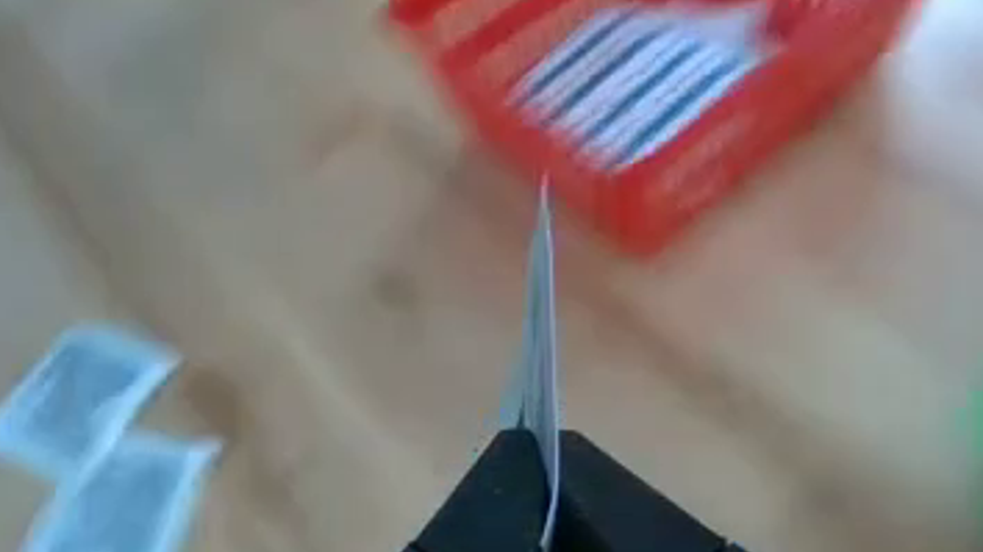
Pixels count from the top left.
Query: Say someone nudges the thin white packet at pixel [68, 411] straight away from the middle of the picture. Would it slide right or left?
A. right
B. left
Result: B
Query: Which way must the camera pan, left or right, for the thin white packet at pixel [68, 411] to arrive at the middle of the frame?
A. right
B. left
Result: B
